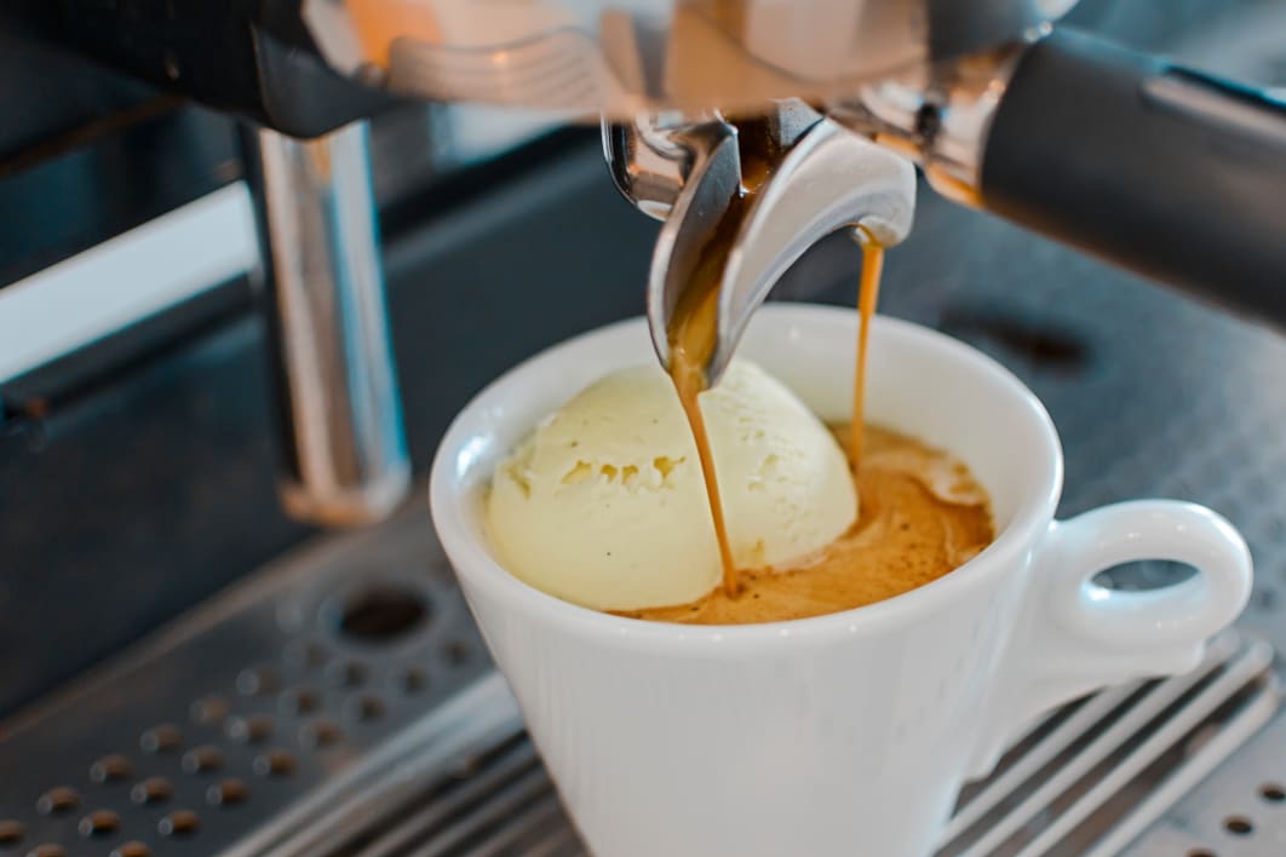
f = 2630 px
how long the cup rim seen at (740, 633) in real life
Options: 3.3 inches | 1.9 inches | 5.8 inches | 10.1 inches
3.3 inches
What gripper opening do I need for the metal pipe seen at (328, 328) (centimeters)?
1.7 centimeters
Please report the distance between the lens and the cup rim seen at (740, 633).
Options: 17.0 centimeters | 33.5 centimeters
33.5 centimeters
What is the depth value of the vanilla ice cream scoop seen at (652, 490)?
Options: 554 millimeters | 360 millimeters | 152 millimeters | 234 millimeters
360 millimeters
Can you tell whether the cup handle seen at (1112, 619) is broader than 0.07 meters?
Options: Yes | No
No
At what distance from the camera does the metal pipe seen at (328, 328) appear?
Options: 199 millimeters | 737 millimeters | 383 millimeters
383 millimeters
